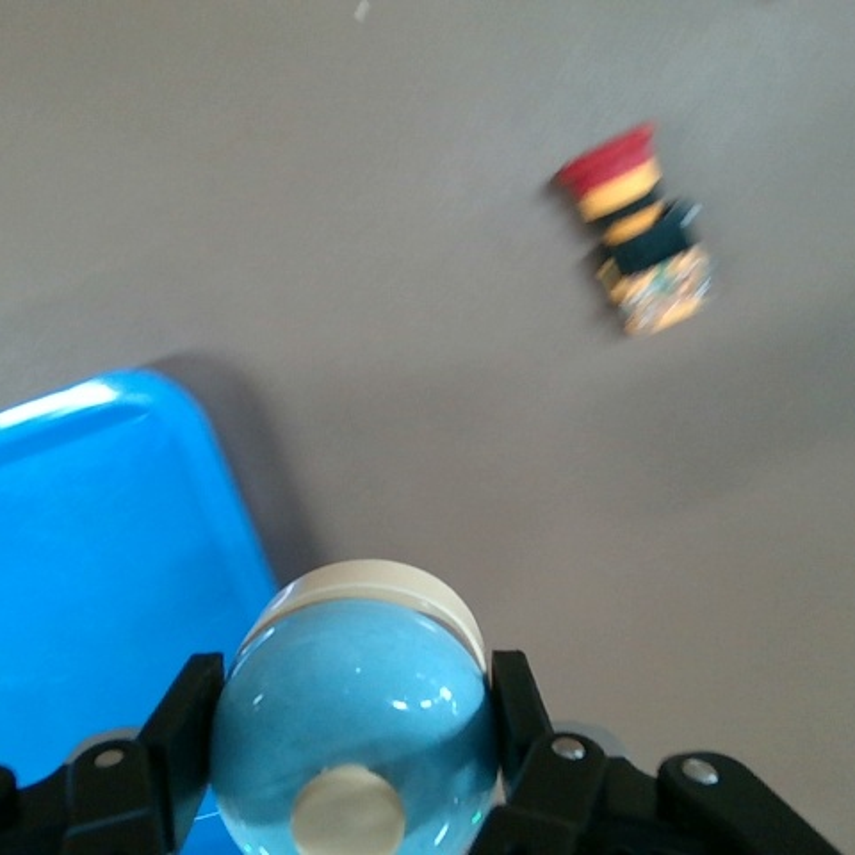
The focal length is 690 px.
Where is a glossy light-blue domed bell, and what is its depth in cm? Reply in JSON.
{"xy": [353, 706], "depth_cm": 12.1}
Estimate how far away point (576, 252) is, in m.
0.305
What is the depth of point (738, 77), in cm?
28.8
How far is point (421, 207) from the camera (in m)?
0.304
